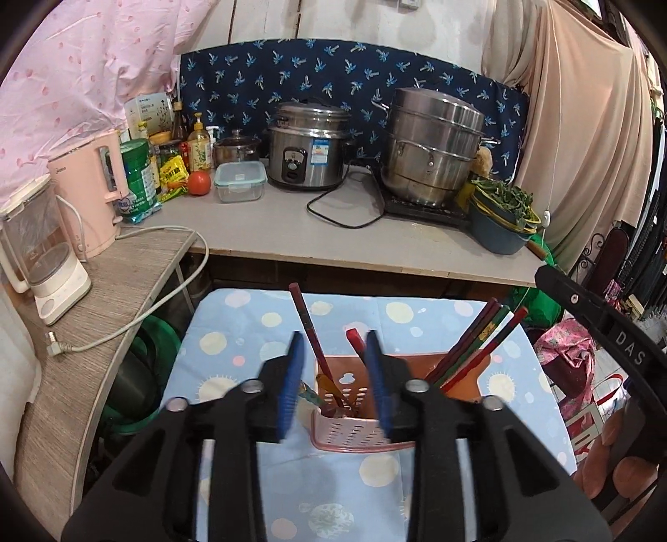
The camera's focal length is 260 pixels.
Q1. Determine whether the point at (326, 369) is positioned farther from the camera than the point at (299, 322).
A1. No.

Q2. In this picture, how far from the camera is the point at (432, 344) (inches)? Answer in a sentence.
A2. The point at (432, 344) sits about 16.2 inches away.

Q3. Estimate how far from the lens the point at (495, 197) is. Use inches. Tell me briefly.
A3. Maybe 22.4 inches.

